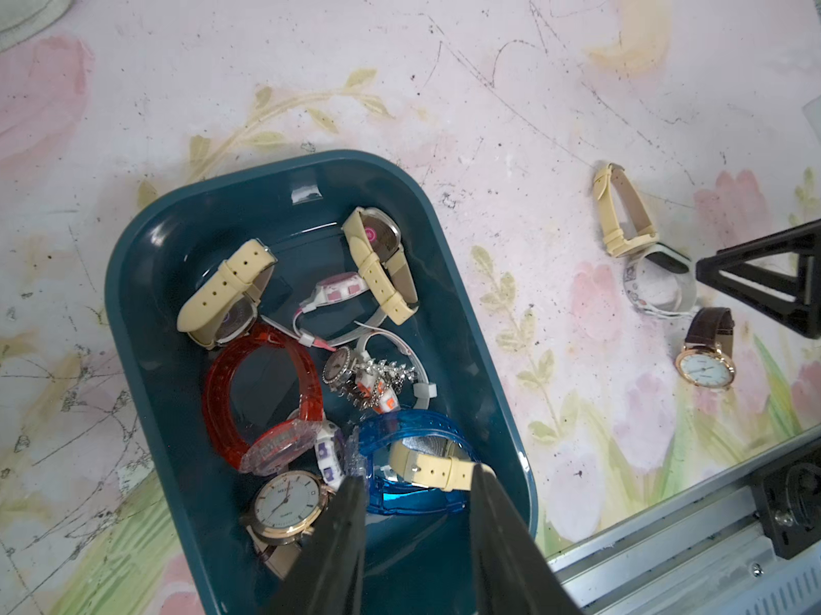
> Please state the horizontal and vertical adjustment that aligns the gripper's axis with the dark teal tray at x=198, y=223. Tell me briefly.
About 4.7 inches to the left and 1.5 inches up.
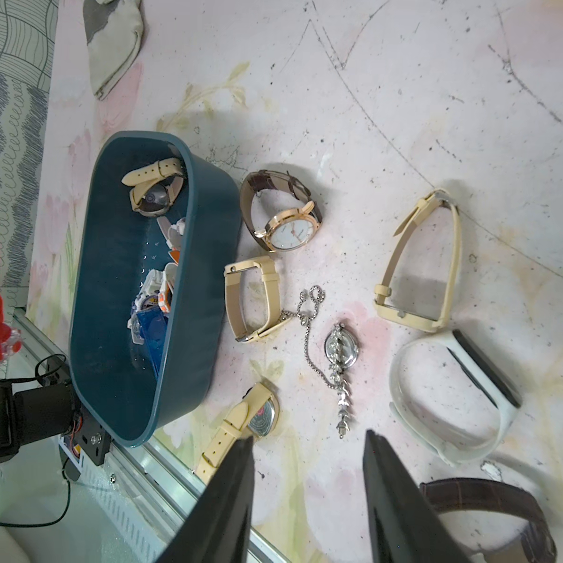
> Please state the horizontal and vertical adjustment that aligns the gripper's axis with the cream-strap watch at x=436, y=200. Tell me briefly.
About 3.0 inches to the right and 1.6 inches up.
